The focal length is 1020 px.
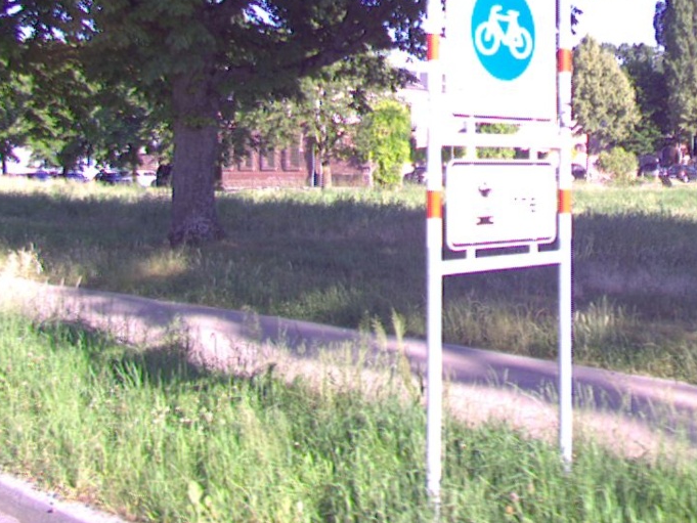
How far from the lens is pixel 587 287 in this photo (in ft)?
37.2

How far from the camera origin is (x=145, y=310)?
1111 cm

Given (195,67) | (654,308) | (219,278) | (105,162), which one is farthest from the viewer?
(105,162)

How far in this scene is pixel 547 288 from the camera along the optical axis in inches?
432

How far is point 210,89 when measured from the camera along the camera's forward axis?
14.6 metres

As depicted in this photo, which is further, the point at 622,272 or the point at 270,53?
the point at 270,53

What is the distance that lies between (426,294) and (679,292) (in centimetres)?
255

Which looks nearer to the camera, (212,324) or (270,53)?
(212,324)

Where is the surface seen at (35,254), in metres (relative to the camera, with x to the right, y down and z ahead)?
(-4.97, -0.17, 17.72)

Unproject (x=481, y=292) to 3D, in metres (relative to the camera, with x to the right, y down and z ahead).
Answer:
(1.40, 0.31, 10.66)

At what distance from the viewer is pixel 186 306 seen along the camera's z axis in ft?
36.8

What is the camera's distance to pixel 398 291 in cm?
1071

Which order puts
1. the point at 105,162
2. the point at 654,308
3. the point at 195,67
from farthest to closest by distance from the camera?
the point at 105,162, the point at 195,67, the point at 654,308

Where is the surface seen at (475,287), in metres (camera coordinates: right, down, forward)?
(1.38, 0.28, 11.08)

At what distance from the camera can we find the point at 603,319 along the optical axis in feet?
27.8

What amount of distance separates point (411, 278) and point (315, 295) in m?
1.16

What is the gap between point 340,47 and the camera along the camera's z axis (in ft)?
48.4

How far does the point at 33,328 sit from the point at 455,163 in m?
68.7

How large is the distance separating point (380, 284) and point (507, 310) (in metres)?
2.17

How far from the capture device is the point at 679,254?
1383cm

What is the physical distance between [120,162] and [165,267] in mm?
59568

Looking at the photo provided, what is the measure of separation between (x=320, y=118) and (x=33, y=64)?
28709mm

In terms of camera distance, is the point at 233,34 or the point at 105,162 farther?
the point at 105,162
